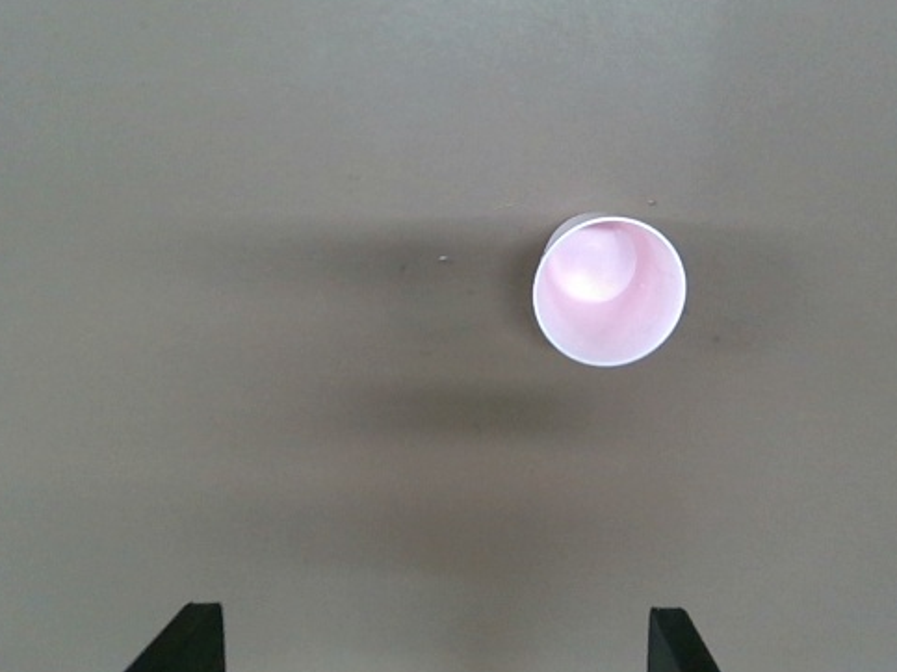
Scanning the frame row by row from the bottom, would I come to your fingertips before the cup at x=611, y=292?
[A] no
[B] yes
[B] yes
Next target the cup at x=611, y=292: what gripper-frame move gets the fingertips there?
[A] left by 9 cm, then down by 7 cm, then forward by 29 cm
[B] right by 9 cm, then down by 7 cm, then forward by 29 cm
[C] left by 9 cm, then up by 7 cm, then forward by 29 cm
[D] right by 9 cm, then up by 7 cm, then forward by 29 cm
[D] right by 9 cm, then up by 7 cm, then forward by 29 cm
